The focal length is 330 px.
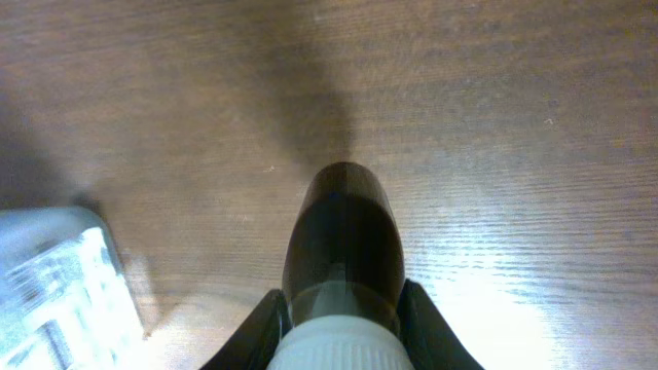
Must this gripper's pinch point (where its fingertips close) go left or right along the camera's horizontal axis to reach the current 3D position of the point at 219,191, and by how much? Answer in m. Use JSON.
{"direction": "left", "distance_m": 0.065}

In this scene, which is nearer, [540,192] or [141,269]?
[540,192]

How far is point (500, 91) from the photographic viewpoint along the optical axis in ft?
0.541

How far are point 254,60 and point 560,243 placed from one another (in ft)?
0.640

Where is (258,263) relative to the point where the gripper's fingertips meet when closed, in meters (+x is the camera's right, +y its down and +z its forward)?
(-0.043, 0.017, 0.120)

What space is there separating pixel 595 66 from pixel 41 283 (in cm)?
29.8

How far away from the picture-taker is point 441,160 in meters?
0.179

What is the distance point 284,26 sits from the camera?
17.0 centimetres

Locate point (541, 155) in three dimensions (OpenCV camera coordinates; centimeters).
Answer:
(11.1, -1.4, 17.1)

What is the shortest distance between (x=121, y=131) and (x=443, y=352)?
211 mm

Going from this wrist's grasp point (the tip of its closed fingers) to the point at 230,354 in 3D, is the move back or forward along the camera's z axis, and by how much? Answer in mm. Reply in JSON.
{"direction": "back", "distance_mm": 34}

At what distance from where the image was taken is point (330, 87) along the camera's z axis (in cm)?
17.6

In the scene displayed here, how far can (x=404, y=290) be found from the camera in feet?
0.289

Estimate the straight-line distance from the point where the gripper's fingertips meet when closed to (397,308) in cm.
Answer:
2.3

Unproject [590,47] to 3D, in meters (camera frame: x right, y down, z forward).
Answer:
(0.123, -0.063, 0.154)

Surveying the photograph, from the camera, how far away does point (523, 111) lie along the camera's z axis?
0.544ft

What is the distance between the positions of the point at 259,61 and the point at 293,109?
1.21 inches

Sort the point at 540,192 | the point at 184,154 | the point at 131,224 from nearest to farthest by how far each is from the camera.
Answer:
1. the point at 540,192
2. the point at 184,154
3. the point at 131,224

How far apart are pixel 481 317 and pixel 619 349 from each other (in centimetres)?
8.1

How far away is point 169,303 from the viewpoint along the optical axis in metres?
0.236

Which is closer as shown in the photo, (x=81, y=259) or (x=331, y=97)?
(x=331, y=97)

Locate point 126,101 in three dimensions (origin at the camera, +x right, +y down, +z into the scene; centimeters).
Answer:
(-11.7, -4.8, 19.4)

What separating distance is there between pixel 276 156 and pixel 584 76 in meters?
0.160

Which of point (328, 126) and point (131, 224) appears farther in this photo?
point (131, 224)

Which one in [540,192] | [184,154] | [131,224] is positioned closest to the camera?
[540,192]

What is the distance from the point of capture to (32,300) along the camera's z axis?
0.552 ft

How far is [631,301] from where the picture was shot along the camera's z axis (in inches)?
7.36
